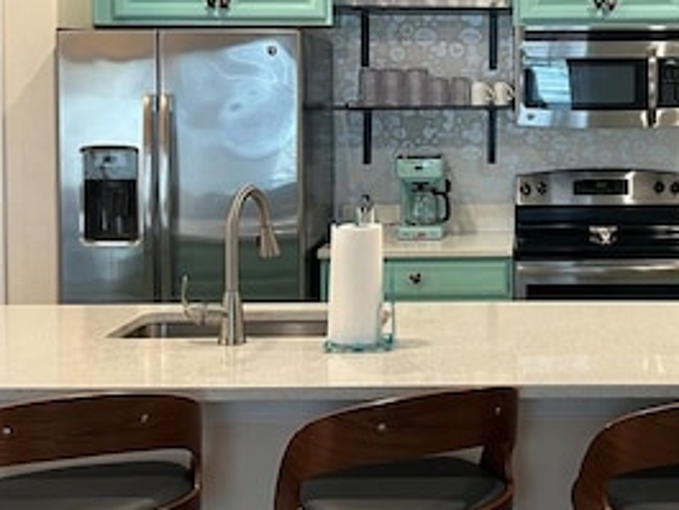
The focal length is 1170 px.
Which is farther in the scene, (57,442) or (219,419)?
(219,419)

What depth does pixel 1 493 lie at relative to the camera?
2.29 meters

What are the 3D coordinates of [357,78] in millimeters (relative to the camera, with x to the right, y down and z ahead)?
(75, -734, 4878)

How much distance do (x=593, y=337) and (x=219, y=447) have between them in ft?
2.73

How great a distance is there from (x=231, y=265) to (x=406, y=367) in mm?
476

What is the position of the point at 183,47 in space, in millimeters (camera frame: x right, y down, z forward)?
(-546, -738, 4241)

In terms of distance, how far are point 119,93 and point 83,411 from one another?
237 cm

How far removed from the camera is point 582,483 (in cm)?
209

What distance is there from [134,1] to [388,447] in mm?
2998

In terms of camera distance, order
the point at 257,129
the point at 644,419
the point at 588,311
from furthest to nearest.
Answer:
1. the point at 257,129
2. the point at 588,311
3. the point at 644,419

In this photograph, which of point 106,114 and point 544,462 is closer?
point 544,462

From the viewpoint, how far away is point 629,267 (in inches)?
167

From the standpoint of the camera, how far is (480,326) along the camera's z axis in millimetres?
2724

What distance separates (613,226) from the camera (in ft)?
15.4

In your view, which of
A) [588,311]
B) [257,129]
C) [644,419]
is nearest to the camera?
[644,419]

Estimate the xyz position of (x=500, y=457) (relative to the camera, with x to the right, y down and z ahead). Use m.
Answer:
(0.30, 0.37, 2.20)

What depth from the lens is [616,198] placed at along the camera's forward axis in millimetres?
4710

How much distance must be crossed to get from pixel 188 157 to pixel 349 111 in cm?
85

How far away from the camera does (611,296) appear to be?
4.28 m

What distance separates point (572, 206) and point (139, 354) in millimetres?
2596

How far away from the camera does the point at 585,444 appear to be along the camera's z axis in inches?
97.8

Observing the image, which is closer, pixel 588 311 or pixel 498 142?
pixel 588 311

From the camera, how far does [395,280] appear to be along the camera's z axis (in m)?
4.41
